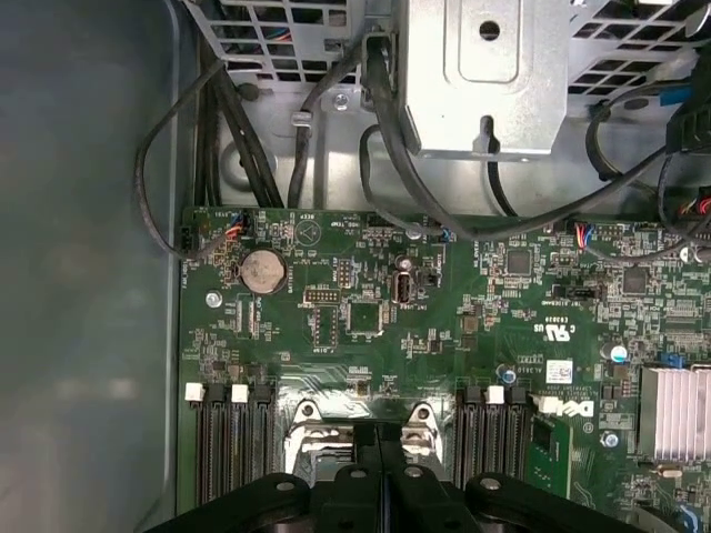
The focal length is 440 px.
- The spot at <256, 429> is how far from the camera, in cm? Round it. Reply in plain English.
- Along the camera's viewing axis, the spot at <256, 429> is 21 cm out.
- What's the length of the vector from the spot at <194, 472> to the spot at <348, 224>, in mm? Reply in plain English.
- distance from the spot at <194, 472> to the spot at <348, 224> is roughly 140 mm
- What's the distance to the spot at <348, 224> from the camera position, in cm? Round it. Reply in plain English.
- Along the camera's viewing axis, the spot at <348, 224> is 21 cm out.
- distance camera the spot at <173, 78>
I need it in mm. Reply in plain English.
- The spot at <173, 78> has a depth from the camera of 199 mm.
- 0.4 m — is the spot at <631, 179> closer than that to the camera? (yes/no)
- yes
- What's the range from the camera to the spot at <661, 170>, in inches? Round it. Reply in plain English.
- The spot at <661, 170> is at a depth of 8 in.
